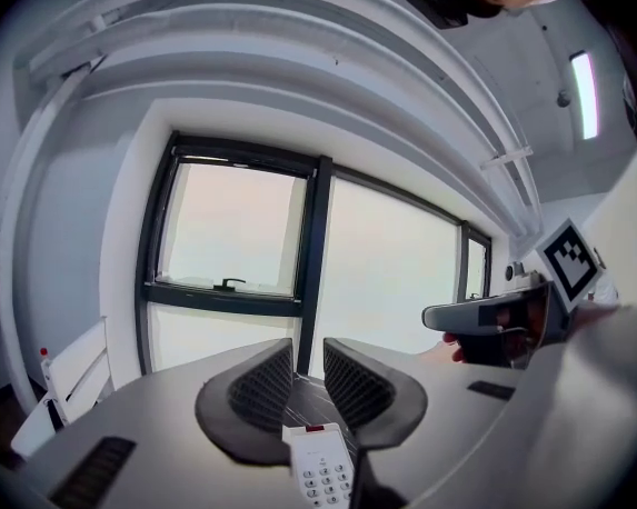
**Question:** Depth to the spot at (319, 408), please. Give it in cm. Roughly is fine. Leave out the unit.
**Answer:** 38

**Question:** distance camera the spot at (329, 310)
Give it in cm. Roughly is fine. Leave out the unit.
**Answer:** 100

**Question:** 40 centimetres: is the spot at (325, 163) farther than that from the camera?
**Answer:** Yep

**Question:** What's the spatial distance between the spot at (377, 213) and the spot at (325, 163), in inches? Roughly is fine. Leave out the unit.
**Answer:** 20

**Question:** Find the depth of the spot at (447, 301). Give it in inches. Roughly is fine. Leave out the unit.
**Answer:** 55

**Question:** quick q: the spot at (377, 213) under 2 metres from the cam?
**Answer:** Yep

